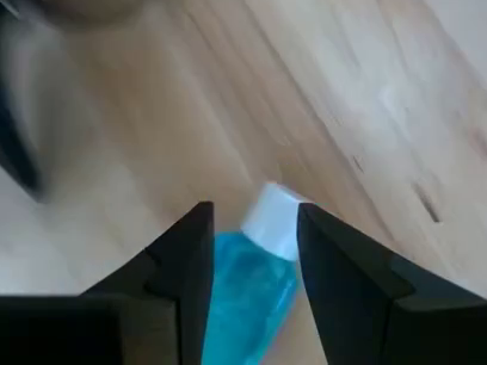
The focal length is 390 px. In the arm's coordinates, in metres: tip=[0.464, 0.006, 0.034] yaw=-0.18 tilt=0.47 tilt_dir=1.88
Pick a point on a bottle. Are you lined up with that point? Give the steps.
Bottle: at (258, 251)
Where the gripper would land: (268, 207)
Offset right in the image ≈ -0.003 m
Offset up in the image ≈ -0.015 m
Image right, in the arm's axes = (cos(yaw), sin(yaw)) = (cos(-0.18), sin(-0.18)) = (0.984, -0.179)
Image up, in the arm's axes = (-sin(yaw), cos(yaw)) = (0.179, 0.984)
Move = offset right × image right + offset up × image up = -0.003 × (0.984, -0.179) + (-0.015) × (0.179, 0.984) = (-0.006, -0.014) m
Target = tip + move = (0.464, 0.006) + (-0.006, -0.014) = (0.458, -0.008) m
Distance to move = √((-0.006)² + (-0.014)²) = 0.015 m
Lined up (within 0.02 m)? 0.015 < 0.02, so yes
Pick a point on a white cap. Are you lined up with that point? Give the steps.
White cap: at (269, 227)
Where the gripper would land: (268, 207)
Offset right in the image ≈ 0.001 m
Offset up in the image ≈ -0.006 m
Image right, in the arm's axes = (cos(yaw), sin(yaw)) = (cos(-0.18), sin(-0.18)) = (0.984, -0.179)
Image up, in the arm's axes = (-sin(yaw), cos(yaw)) = (0.179, 0.984)
Move = offset right × image right + offset up × image up = 0.001 × (0.984, -0.179) + (-0.006) × (0.179, 0.984) = (0.000, -0.006) m
Target = tip + move = (0.464, 0.006) + (0.000, -0.006) = (0.464, 0.000) m
Distance to move = √(0.000² + (-0.006)²) = 0.006 m
Lined up (within 0.02 m)? 0.006 < 0.02, so yes
